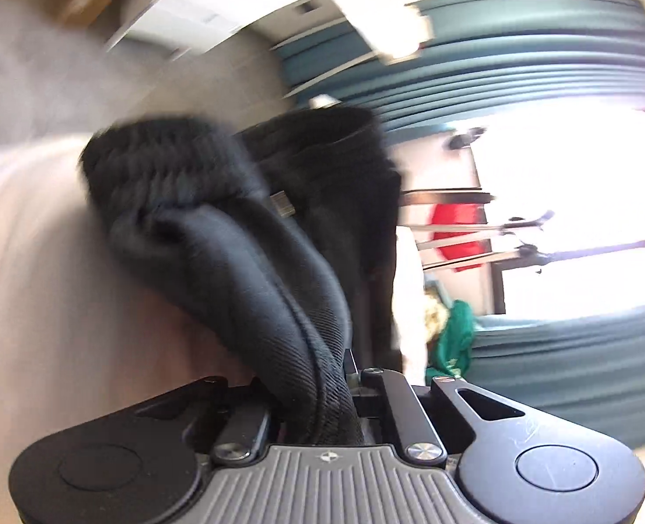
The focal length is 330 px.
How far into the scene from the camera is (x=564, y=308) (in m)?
1.54

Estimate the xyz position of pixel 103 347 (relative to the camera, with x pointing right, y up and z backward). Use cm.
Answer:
(-12.0, -4.5, -14.7)

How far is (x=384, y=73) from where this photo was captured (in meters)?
1.59

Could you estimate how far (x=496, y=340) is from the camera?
5.550ft

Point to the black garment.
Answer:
(247, 253)

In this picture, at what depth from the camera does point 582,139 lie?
1468mm

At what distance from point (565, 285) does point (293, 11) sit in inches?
87.97

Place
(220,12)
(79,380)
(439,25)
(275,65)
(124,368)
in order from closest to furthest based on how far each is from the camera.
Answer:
(79,380), (124,368), (220,12), (439,25), (275,65)

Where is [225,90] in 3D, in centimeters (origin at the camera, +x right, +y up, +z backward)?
(-42.9, 76.3, -127.2)

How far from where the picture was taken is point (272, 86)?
1.63 meters

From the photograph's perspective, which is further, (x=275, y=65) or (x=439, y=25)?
(x=275, y=65)

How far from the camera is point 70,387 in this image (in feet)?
0.40

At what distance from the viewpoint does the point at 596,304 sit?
1444mm

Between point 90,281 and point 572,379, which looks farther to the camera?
point 572,379

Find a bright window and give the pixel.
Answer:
(576,210)

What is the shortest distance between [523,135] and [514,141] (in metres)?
0.07

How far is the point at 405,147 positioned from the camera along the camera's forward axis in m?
1.75

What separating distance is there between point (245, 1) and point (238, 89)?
0.62 m

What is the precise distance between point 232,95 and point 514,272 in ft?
6.08
